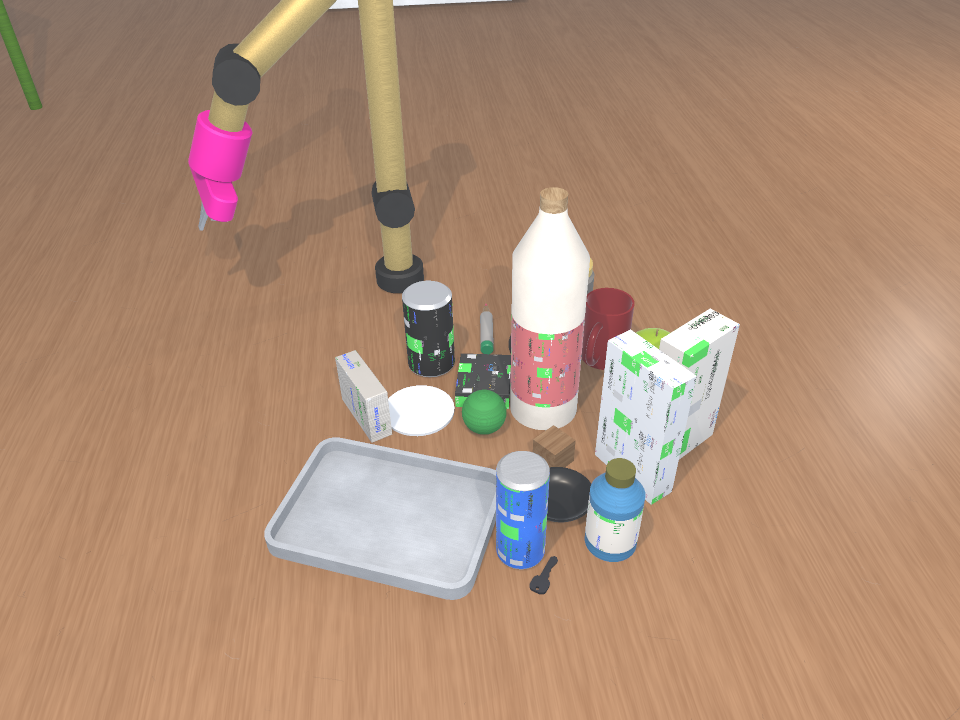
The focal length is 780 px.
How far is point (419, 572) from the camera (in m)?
0.829
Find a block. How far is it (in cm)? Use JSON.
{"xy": [555, 447], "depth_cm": 92.3}
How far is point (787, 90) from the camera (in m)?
1.890
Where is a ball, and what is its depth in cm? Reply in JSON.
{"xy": [484, 412], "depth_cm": 95.5}
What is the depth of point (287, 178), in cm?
156.1
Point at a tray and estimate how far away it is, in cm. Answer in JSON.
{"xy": [388, 517], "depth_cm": 88.7}
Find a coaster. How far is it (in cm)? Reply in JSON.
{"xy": [420, 410], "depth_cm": 102.3}
